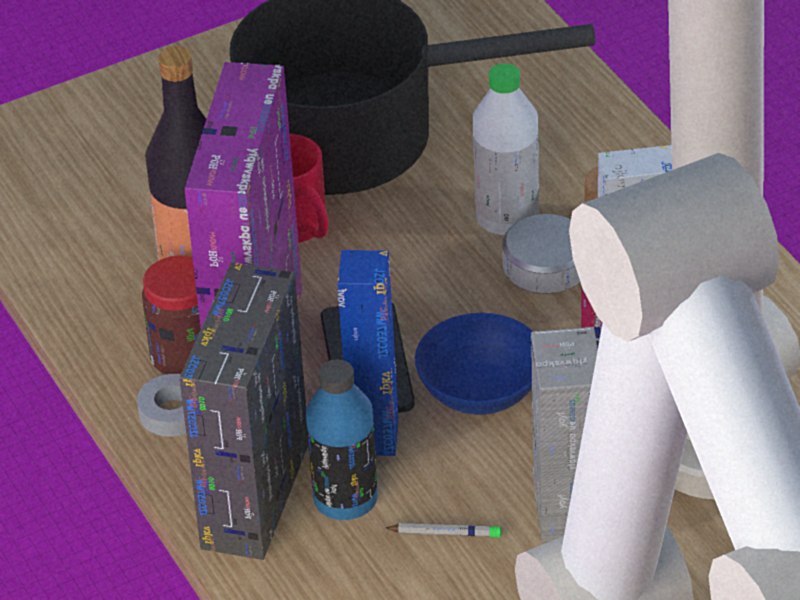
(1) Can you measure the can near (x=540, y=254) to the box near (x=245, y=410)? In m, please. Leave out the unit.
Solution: 0.47
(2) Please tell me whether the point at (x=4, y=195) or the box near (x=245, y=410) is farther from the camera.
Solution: point at (x=4, y=195)
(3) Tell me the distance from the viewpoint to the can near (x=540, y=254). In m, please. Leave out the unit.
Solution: 2.99
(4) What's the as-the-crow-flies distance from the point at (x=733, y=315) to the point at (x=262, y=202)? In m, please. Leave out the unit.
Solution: 0.77
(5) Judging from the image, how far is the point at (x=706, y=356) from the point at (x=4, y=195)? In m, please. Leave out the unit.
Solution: 1.22
